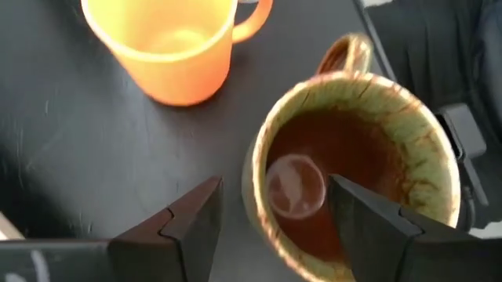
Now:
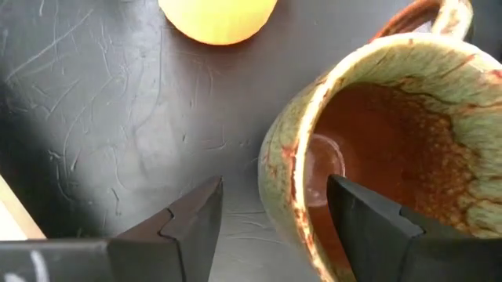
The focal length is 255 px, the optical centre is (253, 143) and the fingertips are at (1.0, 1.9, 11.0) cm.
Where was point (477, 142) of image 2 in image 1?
[401, 138]
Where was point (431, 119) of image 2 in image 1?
[368, 128]
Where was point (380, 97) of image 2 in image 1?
[326, 118]
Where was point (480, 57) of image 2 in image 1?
[375, 81]
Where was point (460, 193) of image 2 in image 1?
[402, 181]
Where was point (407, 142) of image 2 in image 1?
[360, 147]
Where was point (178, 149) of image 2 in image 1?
[173, 193]
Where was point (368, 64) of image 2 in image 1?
[297, 102]
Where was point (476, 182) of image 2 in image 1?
[409, 169]
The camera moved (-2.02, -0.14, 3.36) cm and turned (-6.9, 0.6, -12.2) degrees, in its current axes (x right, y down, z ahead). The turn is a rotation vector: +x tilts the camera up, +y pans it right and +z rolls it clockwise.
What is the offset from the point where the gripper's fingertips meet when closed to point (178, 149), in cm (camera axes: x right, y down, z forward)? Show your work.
Match in image 1: (173, 193)
Lens distortion: small
With the camera's turn undone = (173, 193) rotated by (6.9, -0.6, 12.2) degrees = (166, 144)
Parallax in x = 166 - 178 = -12 px
Pixels from centre = 166 - 253 = -87 px
Depth = (focal length · move right - pixels from centre · move ahead) / parallax = (255 · (-2.02) - (-87) · 3.36) / (-12) = (-515.1 - (-292.32)) / (-12) = -222.78 / (-12) = 18.6 cm
Right of the camera = (x - centre x) · depth / focal length = (178 - 253) · 18.6 / 255 = -5.5 cm
Down from the camera = (y - centre y) · depth / focal length = (149 - 143) · 18.6 / 255 = 0.4 cm
Offset = (right, down, depth) - fingertips = (-5.5, 0.4, 18.6) - (1.0, 1.9, 11.0) = (-6.5, -1.5, 7.6) cm
Would the fingertips close on that exact spot? no
